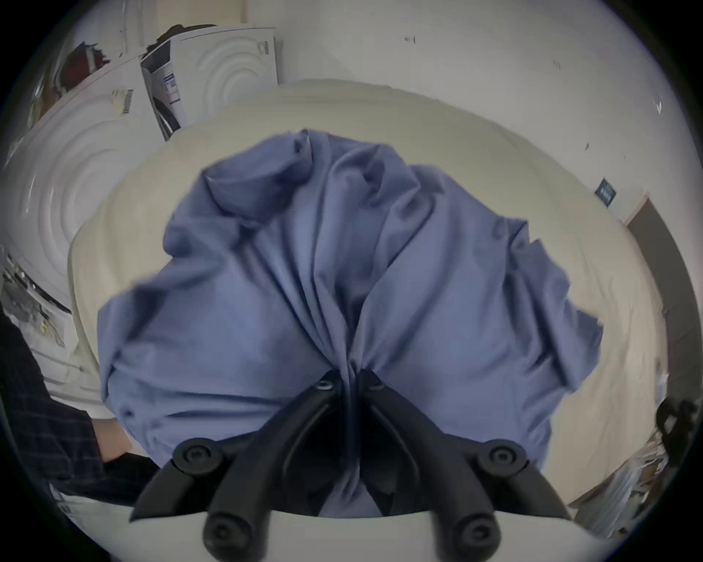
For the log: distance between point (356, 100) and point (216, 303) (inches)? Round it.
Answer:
About 22 in, straight-line.
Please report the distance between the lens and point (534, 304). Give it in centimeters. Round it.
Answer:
It's roughly 14 cm from the lens.
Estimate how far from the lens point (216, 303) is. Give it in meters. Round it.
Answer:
0.11 m, roughly.
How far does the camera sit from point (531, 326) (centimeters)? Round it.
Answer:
It's 13 cm away.
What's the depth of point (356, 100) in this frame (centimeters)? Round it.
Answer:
Somewhere near 40 cm.
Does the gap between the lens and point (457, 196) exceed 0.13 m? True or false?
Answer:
true
